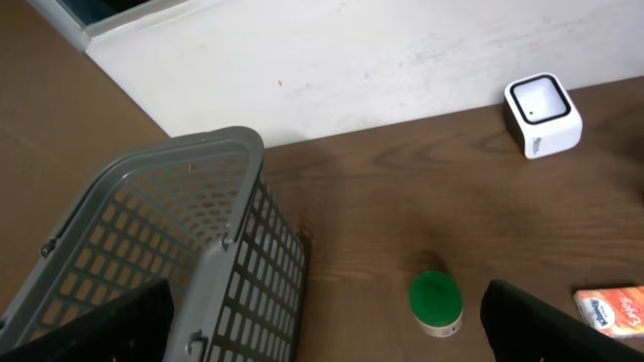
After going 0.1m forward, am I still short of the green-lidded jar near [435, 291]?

yes

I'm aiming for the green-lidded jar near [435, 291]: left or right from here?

right

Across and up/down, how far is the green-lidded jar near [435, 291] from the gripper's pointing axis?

right 0.142m, then down 0.237m

